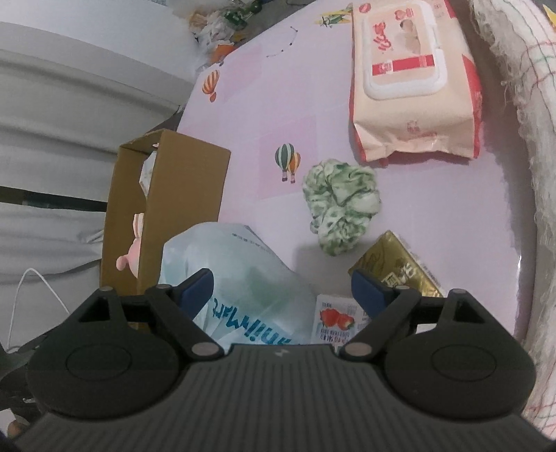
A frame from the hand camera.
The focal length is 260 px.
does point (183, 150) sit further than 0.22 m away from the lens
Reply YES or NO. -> YES
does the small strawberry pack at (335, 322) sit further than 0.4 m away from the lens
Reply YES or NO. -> NO
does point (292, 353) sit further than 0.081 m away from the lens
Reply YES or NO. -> NO
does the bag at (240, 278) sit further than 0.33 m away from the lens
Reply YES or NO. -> NO
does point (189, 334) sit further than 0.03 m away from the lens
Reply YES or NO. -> YES
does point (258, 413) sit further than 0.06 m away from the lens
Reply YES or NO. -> NO
